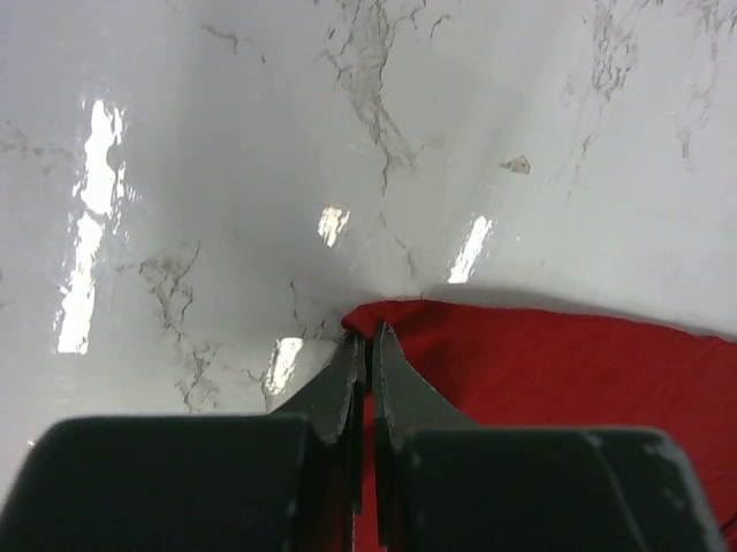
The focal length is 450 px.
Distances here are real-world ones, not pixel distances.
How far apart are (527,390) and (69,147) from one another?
181 mm

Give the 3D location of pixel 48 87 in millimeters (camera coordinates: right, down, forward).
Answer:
(-70, -41, 96)

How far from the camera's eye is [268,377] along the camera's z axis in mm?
149

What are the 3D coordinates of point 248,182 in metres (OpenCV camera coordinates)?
(-0.033, -0.025, 0.119)

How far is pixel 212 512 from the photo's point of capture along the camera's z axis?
0.030 m

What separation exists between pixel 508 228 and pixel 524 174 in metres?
0.019

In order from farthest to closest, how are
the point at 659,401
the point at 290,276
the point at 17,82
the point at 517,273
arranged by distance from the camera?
the point at 659,401, the point at 517,273, the point at 290,276, the point at 17,82

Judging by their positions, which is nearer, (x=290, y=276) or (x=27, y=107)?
(x=27, y=107)

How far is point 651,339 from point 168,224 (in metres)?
0.211

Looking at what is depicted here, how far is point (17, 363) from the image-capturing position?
11.9cm

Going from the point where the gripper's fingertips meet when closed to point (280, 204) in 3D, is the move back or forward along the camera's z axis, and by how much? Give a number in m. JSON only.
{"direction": "back", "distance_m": 0.025}

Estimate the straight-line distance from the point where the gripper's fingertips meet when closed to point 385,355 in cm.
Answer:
3.7

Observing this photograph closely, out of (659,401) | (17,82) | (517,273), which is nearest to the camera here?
(17,82)

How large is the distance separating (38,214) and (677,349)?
0.263 metres

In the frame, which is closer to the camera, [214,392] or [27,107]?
[27,107]

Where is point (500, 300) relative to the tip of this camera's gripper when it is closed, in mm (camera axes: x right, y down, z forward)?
(49, -10, 21)

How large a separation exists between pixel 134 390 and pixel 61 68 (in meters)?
0.087

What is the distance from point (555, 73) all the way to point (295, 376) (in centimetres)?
12.7

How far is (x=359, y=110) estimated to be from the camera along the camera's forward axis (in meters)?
0.121

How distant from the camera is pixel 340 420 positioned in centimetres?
7.5

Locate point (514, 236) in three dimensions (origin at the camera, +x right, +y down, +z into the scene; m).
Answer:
(0.049, -0.015, 0.159)

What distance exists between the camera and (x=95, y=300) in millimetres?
118

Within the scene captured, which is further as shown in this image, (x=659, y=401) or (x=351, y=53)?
(x=659, y=401)

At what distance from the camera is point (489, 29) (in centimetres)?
12.4

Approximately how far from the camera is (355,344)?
12.4cm

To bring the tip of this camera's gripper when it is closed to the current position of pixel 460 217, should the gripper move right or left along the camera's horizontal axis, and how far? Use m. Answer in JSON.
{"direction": "right", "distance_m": 0.029}

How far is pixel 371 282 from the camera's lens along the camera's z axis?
0.480 ft
